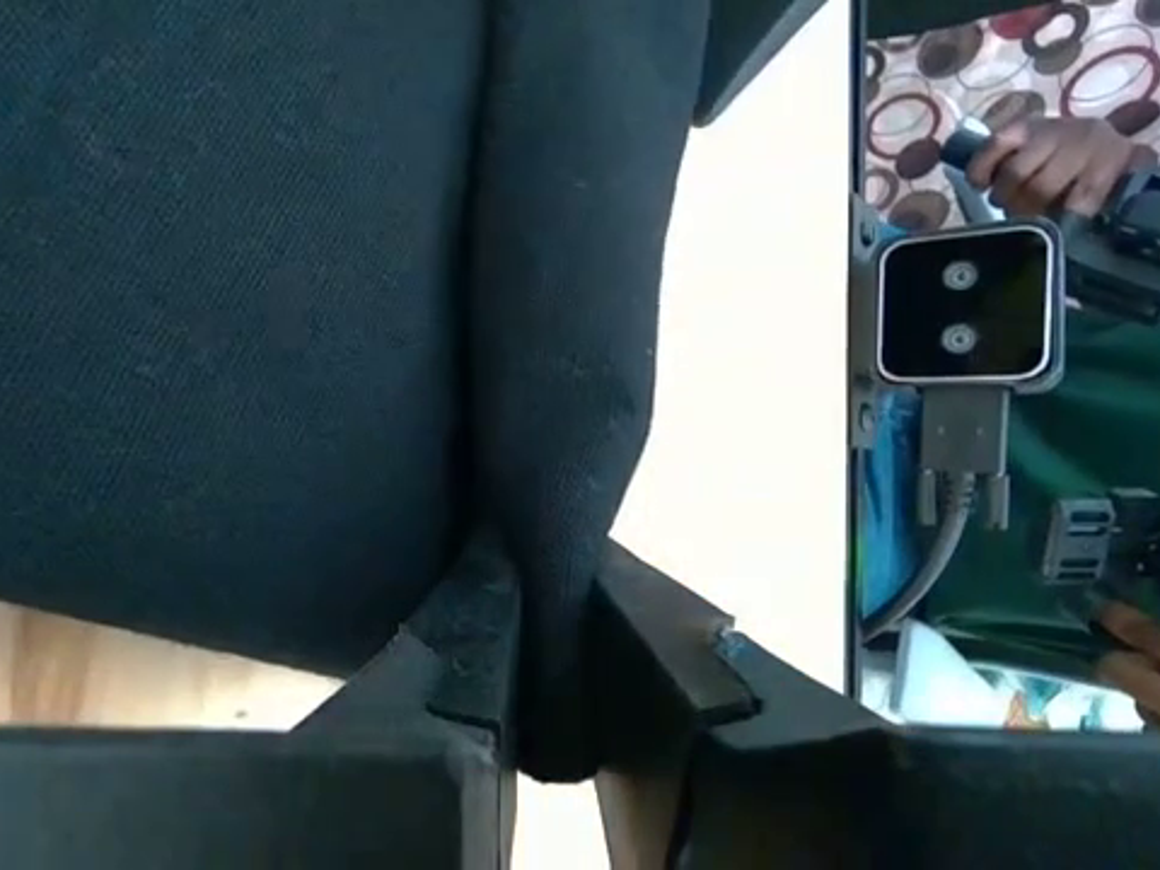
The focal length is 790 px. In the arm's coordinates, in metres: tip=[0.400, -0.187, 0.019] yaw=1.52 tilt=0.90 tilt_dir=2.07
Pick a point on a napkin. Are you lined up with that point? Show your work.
Napkin: at (540, 544)
Where the gripper would land if lowered vertically: (451, 571)
Offset right in the image ≈ -0.011 m, ignoring height (the point only appears right of the landing spot because of the viewpoint)
Offset up in the image ≈ 0.005 m
Image right, in the arm's axes = (cos(yaw), sin(yaw)) = (cos(1.52), sin(1.52)) = (0.051, 0.999)
Image up, in the arm's axes = (-sin(yaw), cos(yaw)) = (-0.999, 0.051)
Move = offset right * image right + offset up * image up = -0.011 * (0.051, 0.999) + 0.005 * (-0.999, 0.051) = (-0.006, -0.011) m
Goal = tip + move = (0.400, -0.187) + (-0.006, -0.011) = (0.394, -0.198) m
Length of the move = sqrt((-0.006)^2 + (-0.011)^2) = 0.013 m
Lined up (within 0.02 m)? 0.013 < 0.02, so yes
